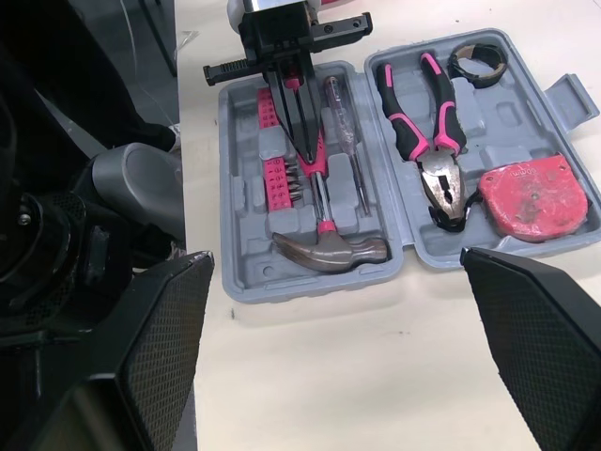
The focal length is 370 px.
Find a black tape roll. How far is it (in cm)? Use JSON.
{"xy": [491, 55], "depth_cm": 30.3}
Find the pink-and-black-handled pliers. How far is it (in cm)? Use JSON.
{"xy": [441, 174], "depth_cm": 25.5}
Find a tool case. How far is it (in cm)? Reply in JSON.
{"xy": [514, 122], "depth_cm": 27.1}
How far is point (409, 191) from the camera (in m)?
0.254
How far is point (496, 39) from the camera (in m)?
0.301
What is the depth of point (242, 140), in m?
0.305
